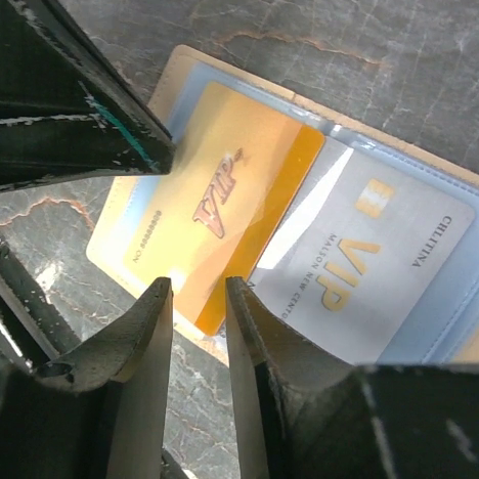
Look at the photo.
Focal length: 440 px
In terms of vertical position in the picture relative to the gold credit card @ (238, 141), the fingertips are further down.
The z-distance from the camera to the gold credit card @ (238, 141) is 17 centimeters.
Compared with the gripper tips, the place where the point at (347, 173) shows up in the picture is higher.
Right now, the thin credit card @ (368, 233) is 6 centimeters from the gripper tips.
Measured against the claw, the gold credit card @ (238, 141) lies right.
